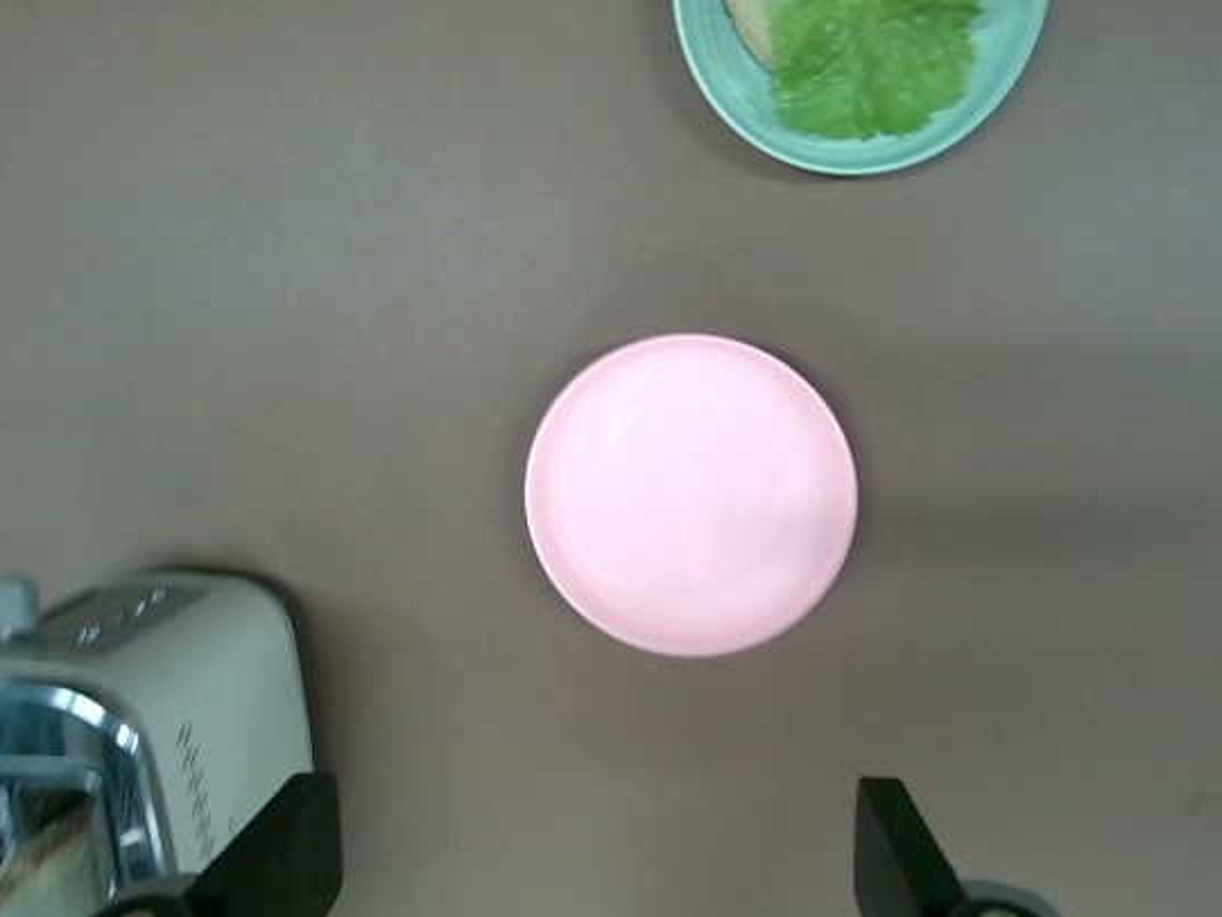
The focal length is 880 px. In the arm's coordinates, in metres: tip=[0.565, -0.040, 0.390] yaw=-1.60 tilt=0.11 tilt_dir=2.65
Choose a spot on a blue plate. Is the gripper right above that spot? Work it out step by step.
Blue plate: at (732, 80)
Going straight down, the gripper lands at: (665, 483)
Gap right in the image ≈ 0.041 m
Gap up in the image ≈ 0.231 m
Image right, in the arm's axes = (cos(yaw), sin(yaw)) = (cos(-1.60), sin(-1.60)) = (-0.029, -1.000)
Image up, in the arm's axes = (-sin(yaw), cos(yaw)) = (1.000, -0.029)
Move = gap right × image right + gap up × image up = 0.041 × (-0.029, -1.000) + 0.231 × (1.000, -0.029) = (0.230, -0.048) m
New position = tip + move = (0.565, -0.040) + (0.230, -0.048) = (0.795, -0.088) m
Length of the move = √(0.230² + (-0.048)²) = 0.235 m
Lined up (within 0.02 m)? 0.235 ≥ 0.02, so no
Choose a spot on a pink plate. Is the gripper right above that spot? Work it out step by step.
Pink plate: at (693, 476)
Going straight down, the gripper lands at: (665, 483)
Gap right in the image ≈ 0.018 m
Gap up in the image ≈ 0.005 m
Image right, in the arm's axes = (cos(yaw), sin(yaw)) = (cos(-1.60), sin(-1.60)) = (-0.029, -1.000)
Image up, in the arm's axes = (-sin(yaw), cos(yaw)) = (1.000, -0.029)
Move = gap right × image right + gap up × image up = 0.018 × (-0.029, -1.000) + 0.005 × (1.000, -0.029) = (0.004, -0.018) m
New position = tip + move = (0.565, -0.040) + (0.004, -0.018) = (0.569, -0.058) m
Length of the move = √(0.004² + (-0.018)²) = 0.018 m
Lined up (within 0.02 m)? 0.018 < 0.02, so yes
